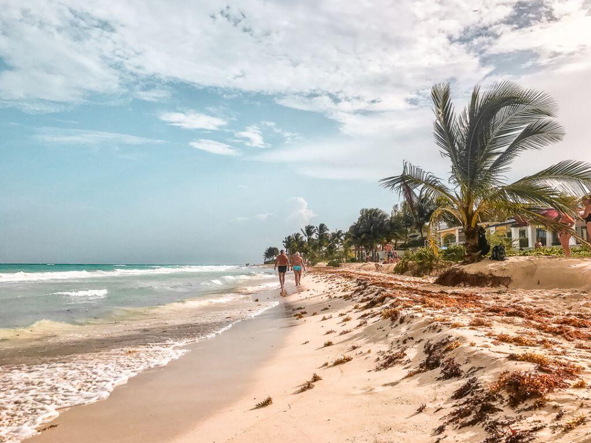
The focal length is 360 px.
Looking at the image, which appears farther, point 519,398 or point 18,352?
point 18,352

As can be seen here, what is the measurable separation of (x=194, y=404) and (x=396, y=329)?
3.19 meters

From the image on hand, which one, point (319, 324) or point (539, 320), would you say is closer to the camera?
point (539, 320)

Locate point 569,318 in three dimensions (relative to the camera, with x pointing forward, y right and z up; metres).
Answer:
(5.86, 4.46, -1.58)

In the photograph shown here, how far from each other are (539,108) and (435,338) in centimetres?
1092

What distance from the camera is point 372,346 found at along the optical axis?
5.42 metres

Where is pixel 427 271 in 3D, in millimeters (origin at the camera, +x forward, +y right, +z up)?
(19781, 7292, -2748)

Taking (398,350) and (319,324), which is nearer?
(398,350)

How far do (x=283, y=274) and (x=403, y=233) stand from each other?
45.1m

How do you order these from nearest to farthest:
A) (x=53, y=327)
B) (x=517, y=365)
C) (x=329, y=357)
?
(x=517, y=365), (x=329, y=357), (x=53, y=327)

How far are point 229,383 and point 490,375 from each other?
335 centimetres

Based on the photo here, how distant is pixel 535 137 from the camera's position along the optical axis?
1233 cm

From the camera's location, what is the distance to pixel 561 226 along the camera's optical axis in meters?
10.7

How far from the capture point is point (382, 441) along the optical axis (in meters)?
2.66

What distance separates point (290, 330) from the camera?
332 inches

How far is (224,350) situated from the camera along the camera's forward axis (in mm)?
6910

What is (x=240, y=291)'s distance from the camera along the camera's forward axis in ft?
71.6

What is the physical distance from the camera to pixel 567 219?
446 inches

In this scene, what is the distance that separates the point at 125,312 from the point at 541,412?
12896mm

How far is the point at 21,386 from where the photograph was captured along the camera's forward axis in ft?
16.5

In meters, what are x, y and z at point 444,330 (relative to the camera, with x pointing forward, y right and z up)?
(4.66, 1.93, -1.42)

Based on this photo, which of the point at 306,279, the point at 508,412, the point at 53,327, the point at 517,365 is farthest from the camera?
the point at 306,279

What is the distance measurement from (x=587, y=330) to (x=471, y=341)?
6.85 ft
